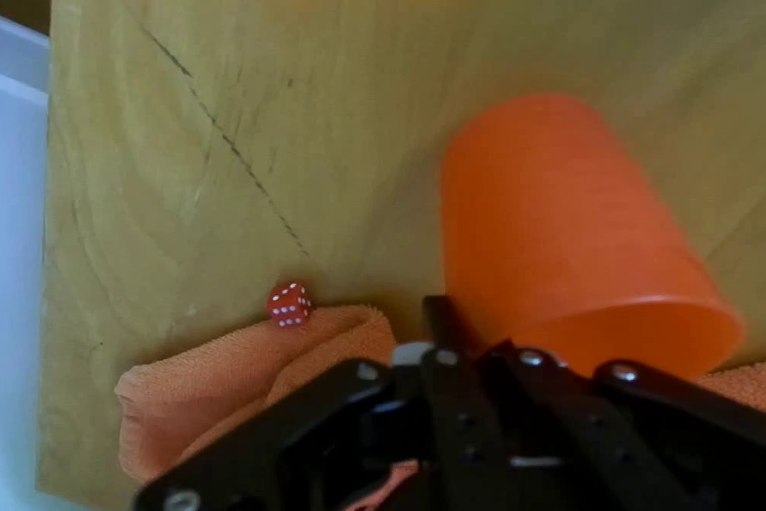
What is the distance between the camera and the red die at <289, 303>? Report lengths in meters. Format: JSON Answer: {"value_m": 0.251}
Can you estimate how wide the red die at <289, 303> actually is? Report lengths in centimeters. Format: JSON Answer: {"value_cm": 2.0}
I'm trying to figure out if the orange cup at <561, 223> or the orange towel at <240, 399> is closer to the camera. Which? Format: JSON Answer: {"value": "orange cup"}
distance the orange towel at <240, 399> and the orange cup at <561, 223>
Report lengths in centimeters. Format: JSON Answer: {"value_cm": 19.8}
